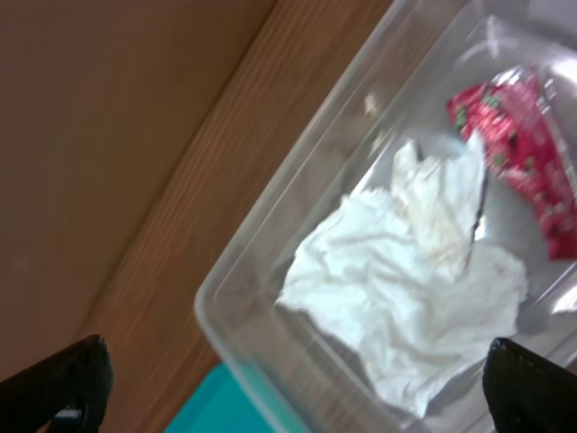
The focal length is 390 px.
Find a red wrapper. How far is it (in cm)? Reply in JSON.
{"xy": [498, 108], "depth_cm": 27.4}
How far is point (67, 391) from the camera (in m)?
0.078
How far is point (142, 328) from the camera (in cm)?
47.7
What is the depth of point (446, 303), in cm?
28.7
